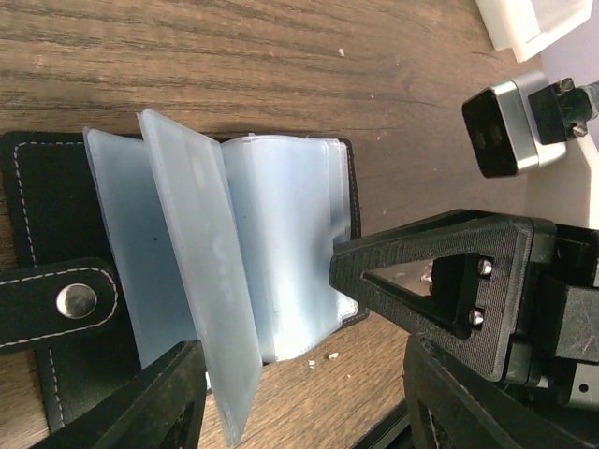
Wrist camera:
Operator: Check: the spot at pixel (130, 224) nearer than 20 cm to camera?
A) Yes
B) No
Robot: A
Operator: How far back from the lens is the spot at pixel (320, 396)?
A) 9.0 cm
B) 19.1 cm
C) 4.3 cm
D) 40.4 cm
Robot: B
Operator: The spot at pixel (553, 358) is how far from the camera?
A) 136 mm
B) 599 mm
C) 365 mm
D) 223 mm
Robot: A
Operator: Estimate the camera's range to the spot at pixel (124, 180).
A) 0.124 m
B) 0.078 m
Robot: A
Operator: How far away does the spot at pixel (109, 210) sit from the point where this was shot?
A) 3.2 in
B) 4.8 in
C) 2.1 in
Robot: B
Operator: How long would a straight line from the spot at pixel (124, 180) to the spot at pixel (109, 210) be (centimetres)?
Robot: 1.1 cm
